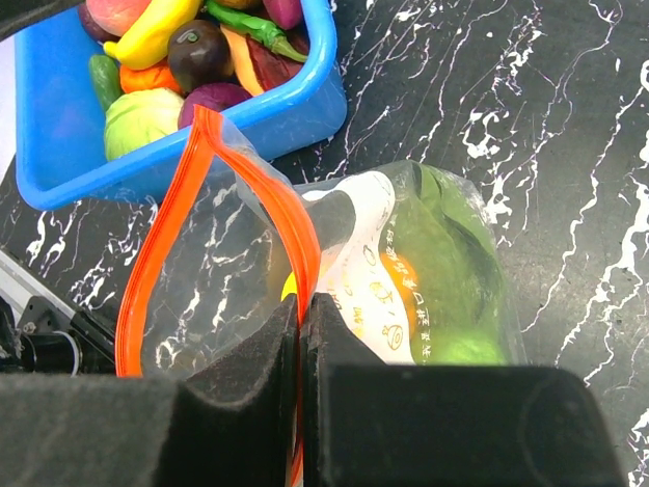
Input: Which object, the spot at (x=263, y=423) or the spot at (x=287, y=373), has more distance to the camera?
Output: the spot at (x=287, y=373)
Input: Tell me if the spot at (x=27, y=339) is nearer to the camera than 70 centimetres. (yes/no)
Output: yes
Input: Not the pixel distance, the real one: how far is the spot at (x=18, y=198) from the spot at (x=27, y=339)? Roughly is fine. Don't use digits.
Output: twenty-four centimetres
